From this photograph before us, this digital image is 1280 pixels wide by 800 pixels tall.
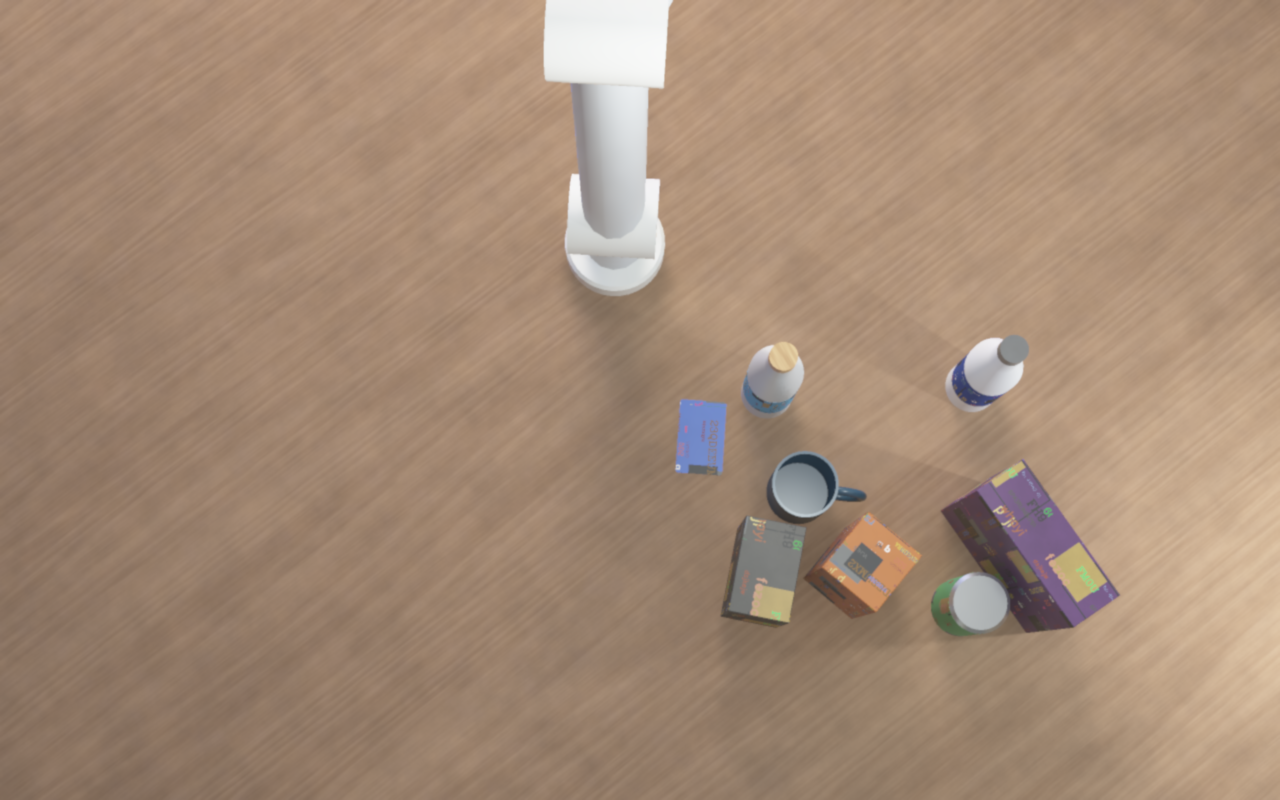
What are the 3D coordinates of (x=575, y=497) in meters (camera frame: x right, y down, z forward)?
(-0.075, 0.113, 1.960)

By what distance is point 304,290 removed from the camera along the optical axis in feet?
6.558

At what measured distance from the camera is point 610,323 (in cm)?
199.3

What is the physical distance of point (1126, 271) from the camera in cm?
200.5

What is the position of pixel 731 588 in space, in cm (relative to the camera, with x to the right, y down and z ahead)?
(9.7, 20.0, 179.9)

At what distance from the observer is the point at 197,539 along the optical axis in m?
1.951

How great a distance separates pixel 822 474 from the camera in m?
1.953

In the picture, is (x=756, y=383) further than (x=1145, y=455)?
No

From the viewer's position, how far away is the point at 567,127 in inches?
80.00

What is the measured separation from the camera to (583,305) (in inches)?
78.61

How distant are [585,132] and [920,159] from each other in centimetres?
62.2

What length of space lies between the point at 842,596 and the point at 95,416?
886 mm

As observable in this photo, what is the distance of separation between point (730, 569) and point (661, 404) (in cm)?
21.1

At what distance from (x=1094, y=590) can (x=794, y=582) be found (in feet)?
1.003

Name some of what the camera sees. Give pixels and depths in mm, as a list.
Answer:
- can (970, 604): 1820 mm
- box (763, 572): 1780 mm

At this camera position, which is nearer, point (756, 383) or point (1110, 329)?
point (756, 383)

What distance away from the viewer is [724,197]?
6.623 feet
